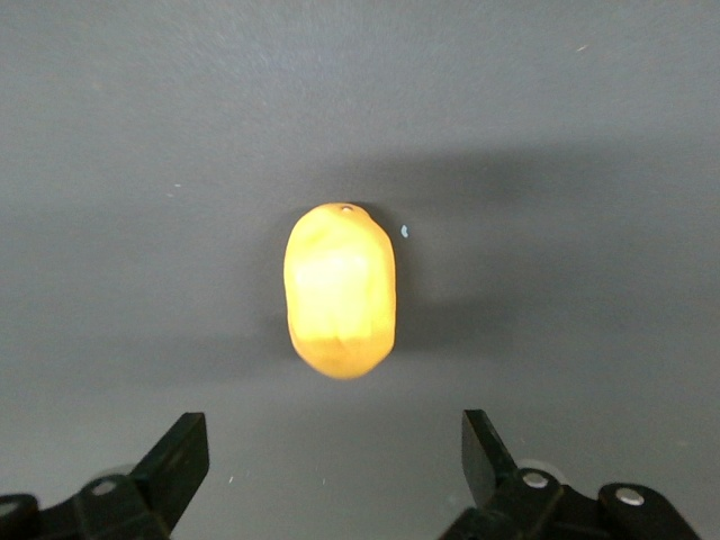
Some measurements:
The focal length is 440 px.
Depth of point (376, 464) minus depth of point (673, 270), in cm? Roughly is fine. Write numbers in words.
Six centimetres.
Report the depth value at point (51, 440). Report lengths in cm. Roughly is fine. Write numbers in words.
Thirty-one centimetres.
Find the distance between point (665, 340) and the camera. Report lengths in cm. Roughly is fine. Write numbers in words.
Twenty-six centimetres.
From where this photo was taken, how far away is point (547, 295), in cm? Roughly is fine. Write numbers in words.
Twenty-five centimetres.
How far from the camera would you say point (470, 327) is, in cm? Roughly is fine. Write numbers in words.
Twenty-six centimetres.
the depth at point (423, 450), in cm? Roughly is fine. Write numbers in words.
Thirty centimetres.
